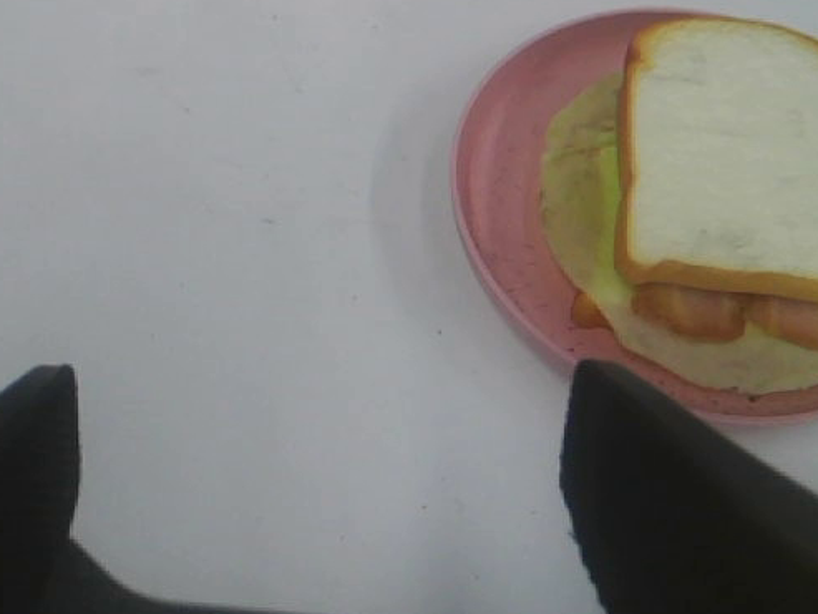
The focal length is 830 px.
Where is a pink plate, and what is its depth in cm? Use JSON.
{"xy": [533, 83], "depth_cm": 42.4}
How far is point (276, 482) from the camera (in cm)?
34.0
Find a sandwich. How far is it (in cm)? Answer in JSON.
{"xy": [696, 194], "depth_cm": 33.9}
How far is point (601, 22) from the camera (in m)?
0.418
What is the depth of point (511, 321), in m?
0.371
